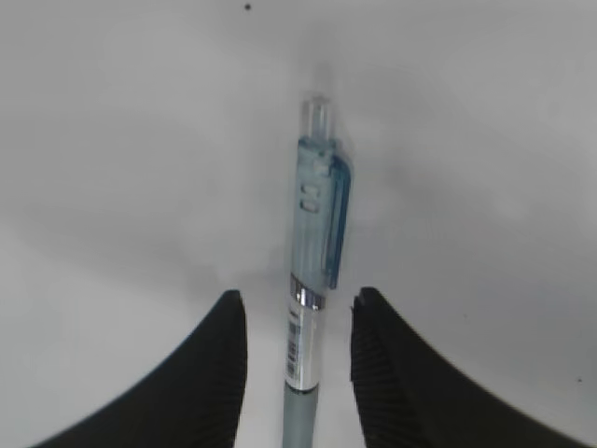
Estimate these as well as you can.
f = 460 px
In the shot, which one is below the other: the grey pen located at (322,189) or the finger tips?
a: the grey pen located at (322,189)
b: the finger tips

b

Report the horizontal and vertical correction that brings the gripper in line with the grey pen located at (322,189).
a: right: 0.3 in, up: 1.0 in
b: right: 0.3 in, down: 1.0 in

a

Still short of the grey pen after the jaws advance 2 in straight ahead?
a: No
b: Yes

a

